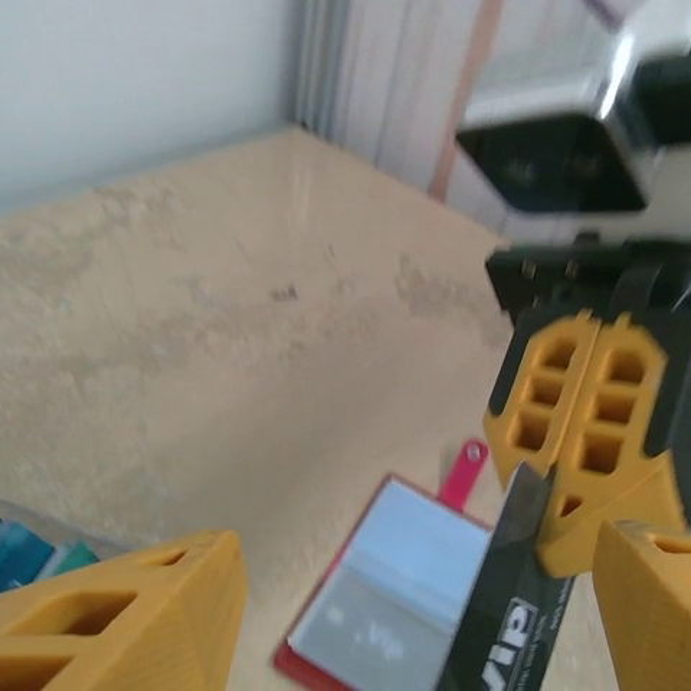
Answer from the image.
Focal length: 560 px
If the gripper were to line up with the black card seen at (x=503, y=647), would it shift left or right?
right

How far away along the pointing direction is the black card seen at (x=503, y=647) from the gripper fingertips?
0.014 m

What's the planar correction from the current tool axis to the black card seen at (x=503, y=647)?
right: 0.021 m and down: 0.046 m

